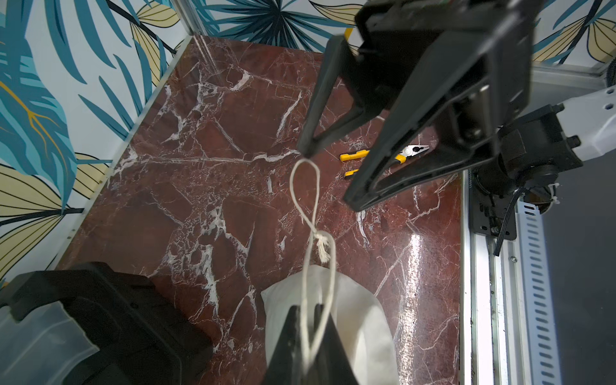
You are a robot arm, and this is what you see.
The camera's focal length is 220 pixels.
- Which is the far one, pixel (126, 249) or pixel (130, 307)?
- That's pixel (126, 249).
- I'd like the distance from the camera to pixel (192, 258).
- Roughly 0.392 m.
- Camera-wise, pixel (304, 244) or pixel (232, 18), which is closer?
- Pixel (304, 244), I think.
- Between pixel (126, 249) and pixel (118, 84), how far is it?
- Just about 0.343 m.
